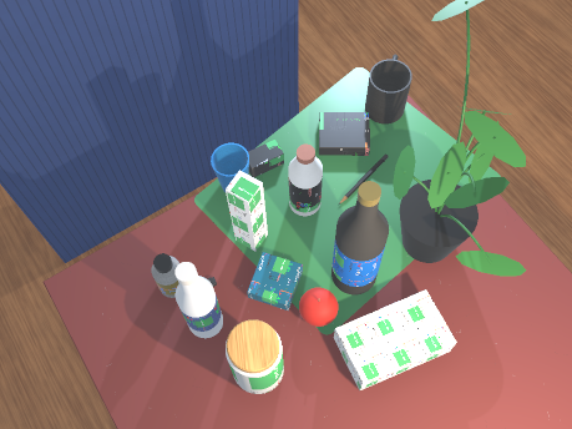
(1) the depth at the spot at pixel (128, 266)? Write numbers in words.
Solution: four feet
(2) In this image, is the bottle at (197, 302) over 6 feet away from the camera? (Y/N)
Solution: N
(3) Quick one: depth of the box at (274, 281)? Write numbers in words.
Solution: four feet
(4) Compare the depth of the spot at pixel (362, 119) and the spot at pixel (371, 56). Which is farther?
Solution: the spot at pixel (371, 56)
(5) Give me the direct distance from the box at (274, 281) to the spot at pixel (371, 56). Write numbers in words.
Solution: four feet
